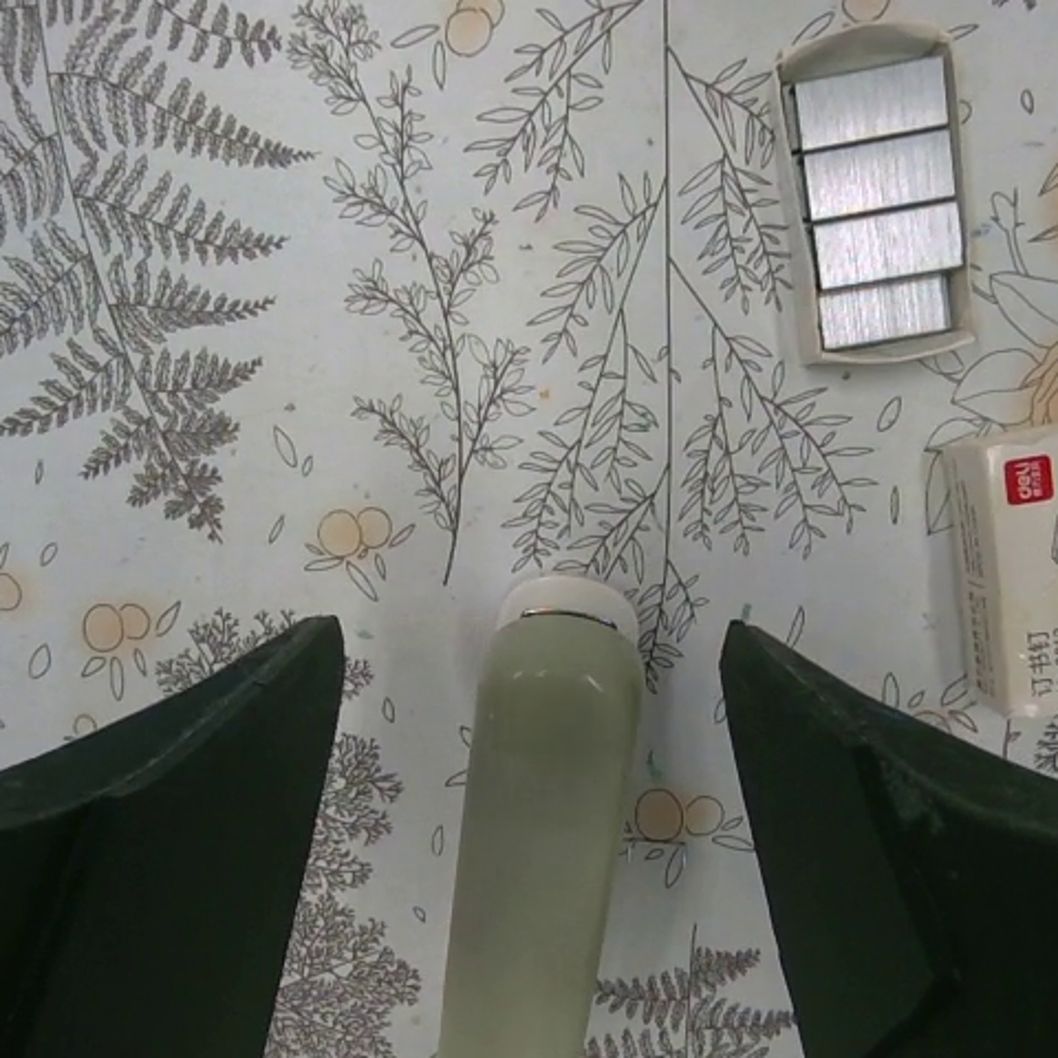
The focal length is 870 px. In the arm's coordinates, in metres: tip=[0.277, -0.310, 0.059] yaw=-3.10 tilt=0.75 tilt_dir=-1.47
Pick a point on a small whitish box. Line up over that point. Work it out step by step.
Small whitish box: at (1045, 501)
Going straight down, the gripper lands at: (532, 641)
Offset right in the picture ~ 0.094 m
Offset up in the picture ~ 0.023 m
Picture right, in the arm's axes = (cos(yaw), sin(yaw)) = (cos(-3.10), sin(-3.10)) = (-0.999, -0.042)
Picture up, in the arm's axes = (-sin(yaw), cos(yaw)) = (0.042, -0.999)
Move = offset right * picture right + offset up * picture up = 0.094 * (-0.999, -0.042) + 0.023 * (0.042, -0.999) = (-0.093, -0.027) m
New position = tip + move = (0.277, -0.310) + (-0.093, -0.027) = (0.184, -0.337) m
Length of the move = sqrt((-0.093)**2 + (-0.027)**2) = 0.097 m
Lined up to begin with (within 0.02 m)? 0.097 >= 0.02, so no
